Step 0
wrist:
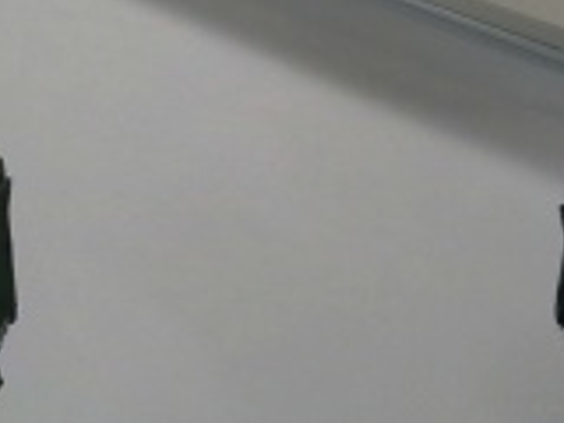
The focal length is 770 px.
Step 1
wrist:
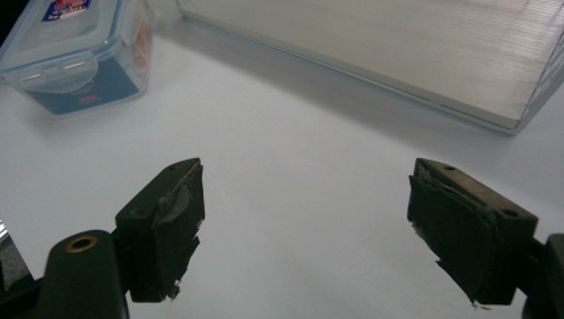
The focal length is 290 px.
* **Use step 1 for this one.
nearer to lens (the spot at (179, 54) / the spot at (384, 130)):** The spot at (384, 130)
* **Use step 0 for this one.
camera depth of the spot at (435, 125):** 26.0 cm
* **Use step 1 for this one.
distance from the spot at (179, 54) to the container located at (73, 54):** 10.9 cm
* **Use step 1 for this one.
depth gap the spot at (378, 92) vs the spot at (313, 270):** 7.2 cm
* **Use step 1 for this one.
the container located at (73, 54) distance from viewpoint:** 26.1 cm
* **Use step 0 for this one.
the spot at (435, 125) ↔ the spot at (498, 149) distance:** 2.2 cm
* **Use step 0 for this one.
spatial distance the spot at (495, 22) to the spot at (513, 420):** 13.6 cm
